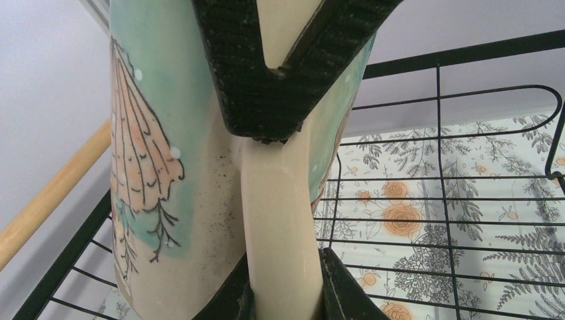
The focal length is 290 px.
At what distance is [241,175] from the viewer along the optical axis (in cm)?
7.0

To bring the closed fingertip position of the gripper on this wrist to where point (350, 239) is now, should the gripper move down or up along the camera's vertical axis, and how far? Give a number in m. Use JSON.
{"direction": "down", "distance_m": 0.057}

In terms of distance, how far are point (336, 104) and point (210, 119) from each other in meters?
0.03

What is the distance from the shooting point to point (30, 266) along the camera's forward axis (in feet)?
1.08

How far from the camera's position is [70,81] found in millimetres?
381

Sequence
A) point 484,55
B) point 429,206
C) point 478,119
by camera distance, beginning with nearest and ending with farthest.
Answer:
1. point 484,55
2. point 429,206
3. point 478,119

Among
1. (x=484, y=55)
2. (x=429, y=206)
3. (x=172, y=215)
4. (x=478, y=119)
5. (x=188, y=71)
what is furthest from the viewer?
(x=478, y=119)

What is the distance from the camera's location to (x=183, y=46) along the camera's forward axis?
0.206 feet

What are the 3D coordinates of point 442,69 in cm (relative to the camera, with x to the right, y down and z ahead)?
(21.5, -12.1, 38.7)

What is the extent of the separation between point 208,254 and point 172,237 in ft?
0.04

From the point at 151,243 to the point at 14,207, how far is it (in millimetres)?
341

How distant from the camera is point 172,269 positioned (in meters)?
0.10

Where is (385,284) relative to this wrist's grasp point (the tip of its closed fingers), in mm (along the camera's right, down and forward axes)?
(100, 90, 191)

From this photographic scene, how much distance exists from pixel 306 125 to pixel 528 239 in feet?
1.02

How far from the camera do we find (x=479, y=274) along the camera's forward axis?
0.864 feet

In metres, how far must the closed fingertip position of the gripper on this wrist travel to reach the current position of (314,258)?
0.03

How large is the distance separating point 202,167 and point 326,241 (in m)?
0.29

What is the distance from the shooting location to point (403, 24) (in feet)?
1.17

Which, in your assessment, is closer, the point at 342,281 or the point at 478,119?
the point at 342,281

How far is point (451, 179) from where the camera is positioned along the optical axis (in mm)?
336

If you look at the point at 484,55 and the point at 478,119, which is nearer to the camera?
the point at 484,55

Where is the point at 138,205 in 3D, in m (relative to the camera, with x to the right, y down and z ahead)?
(-0.046, 0.015, 0.090)

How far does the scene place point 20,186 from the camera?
325 millimetres

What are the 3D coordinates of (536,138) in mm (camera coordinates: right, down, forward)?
(295, -24, 333)

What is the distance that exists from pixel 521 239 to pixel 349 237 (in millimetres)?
163

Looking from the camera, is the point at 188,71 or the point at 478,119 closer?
the point at 188,71

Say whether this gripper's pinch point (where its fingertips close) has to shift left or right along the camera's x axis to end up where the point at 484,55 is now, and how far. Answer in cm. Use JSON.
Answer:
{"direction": "right", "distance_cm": 17.5}
